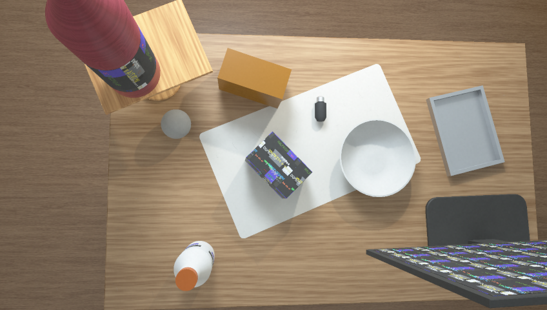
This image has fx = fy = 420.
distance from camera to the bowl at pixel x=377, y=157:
34 in
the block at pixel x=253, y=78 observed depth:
30 in
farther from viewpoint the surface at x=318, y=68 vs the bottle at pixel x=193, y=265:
the surface at x=318, y=68
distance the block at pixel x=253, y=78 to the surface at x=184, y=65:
5 in
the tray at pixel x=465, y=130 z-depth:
35 in
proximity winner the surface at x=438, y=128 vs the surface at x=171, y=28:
the surface at x=171, y=28
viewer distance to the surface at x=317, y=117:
33 in
